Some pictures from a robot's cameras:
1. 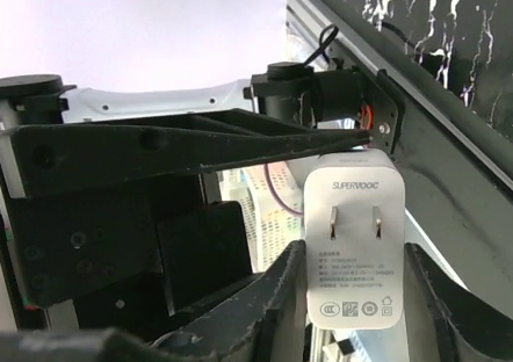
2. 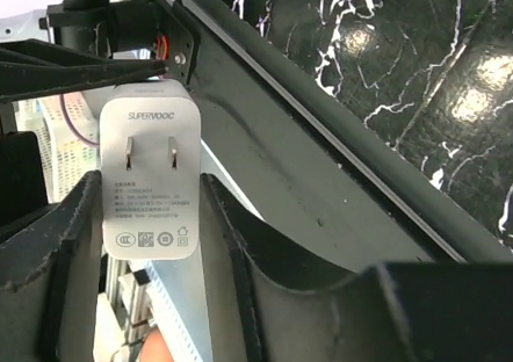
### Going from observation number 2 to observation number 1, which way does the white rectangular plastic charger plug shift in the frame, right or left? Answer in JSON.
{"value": "right"}

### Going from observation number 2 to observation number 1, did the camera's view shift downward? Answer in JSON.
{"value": "no"}

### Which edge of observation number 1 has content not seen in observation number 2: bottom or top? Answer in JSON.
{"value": "top"}

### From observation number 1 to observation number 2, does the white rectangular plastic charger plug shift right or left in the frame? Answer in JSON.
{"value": "left"}

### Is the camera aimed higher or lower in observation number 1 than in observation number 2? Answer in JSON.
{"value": "higher"}

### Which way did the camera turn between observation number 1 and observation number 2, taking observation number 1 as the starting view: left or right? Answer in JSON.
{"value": "right"}

